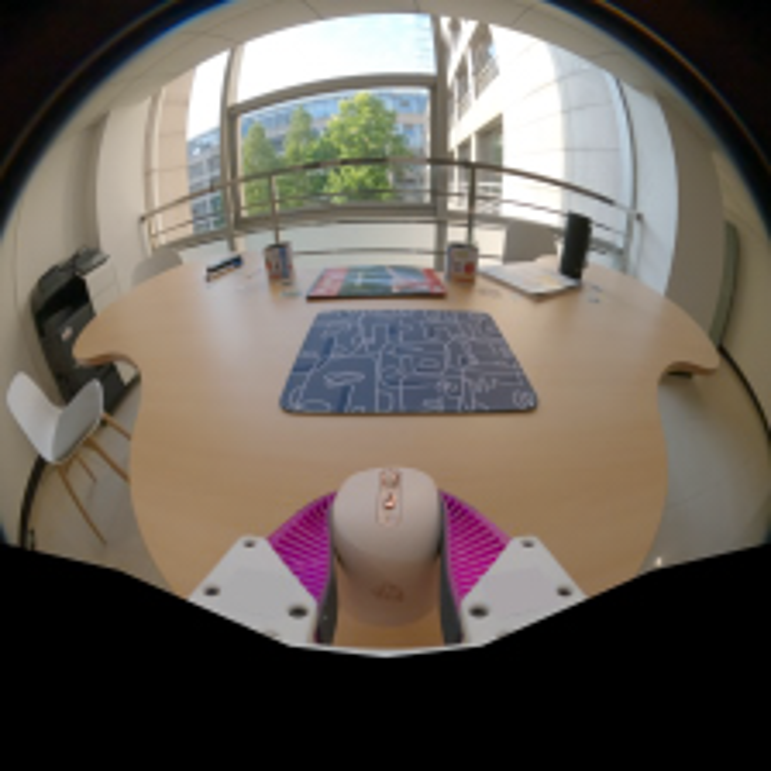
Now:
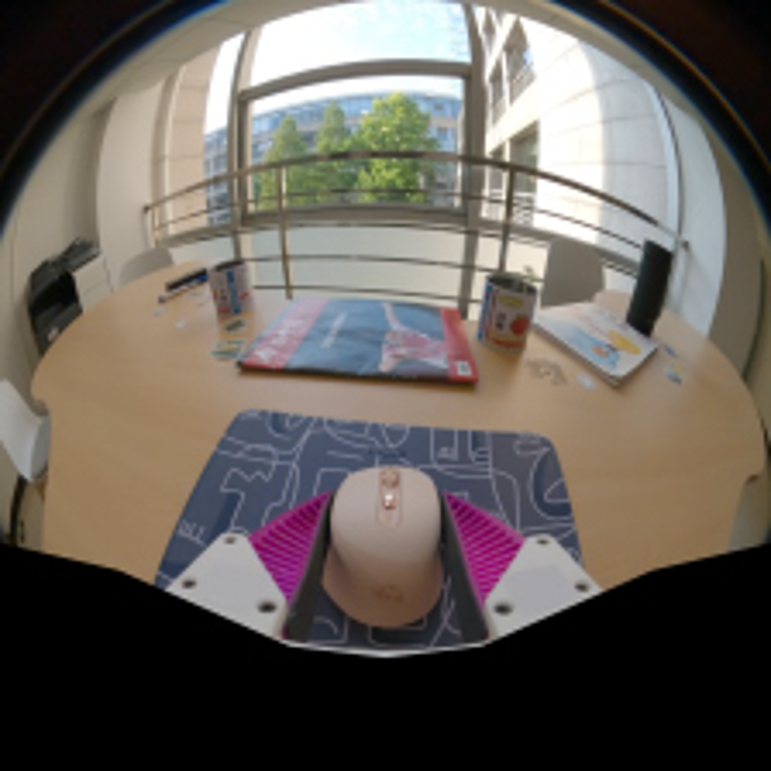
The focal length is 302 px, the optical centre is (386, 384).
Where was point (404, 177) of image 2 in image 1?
[380, 179]
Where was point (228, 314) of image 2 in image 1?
[279, 279]
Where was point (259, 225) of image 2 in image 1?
[250, 228]
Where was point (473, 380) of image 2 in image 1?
[444, 294]
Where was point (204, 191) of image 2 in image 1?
[201, 199]
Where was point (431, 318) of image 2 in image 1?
[416, 272]
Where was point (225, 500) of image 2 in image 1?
[326, 341]
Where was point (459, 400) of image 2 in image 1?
[437, 302]
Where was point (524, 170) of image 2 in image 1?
[484, 166]
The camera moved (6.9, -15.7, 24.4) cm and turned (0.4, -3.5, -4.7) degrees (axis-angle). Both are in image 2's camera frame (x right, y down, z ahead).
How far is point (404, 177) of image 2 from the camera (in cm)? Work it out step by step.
In image 1: (380, 179)
Lens distortion: too large to triangulate
Depth ~ 140.6 cm
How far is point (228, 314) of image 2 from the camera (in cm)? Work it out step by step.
In image 1: (279, 279)
Lens distortion: too large to triangulate
Depth ~ 46.0 cm
